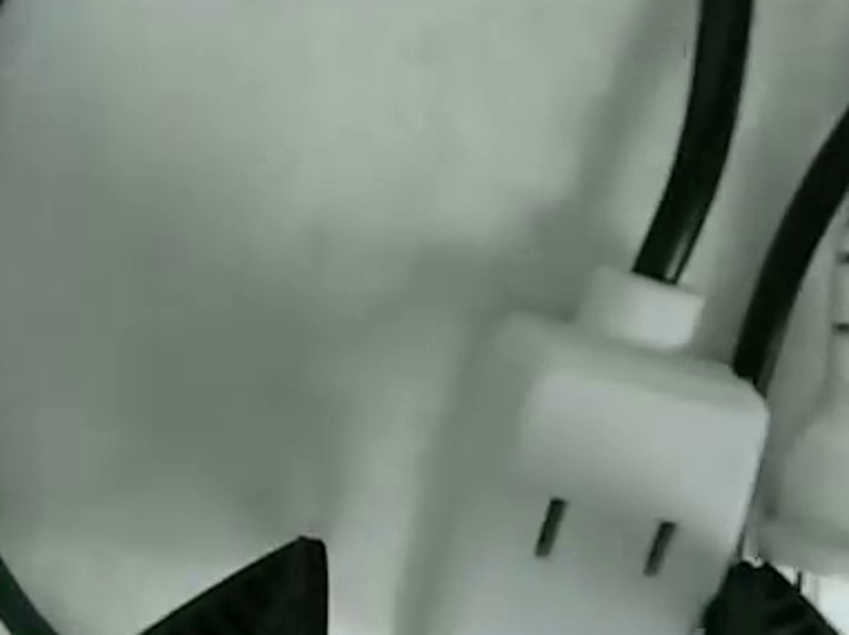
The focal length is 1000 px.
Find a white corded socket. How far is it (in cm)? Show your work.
Pixel: (591, 489)
Edges: (432, 484), (726, 564)
Apparent size = sqrt((726 - 432)**2 + (564 - 484)**2) = 305 px
True size ~ 3.8 cm
Distance from the camera = focal length * true size / apparent size = 1000 * 3.8 / 305 = 12.5 cm
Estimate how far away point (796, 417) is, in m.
0.134
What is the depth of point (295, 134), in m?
0.116
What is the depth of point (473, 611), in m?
0.122
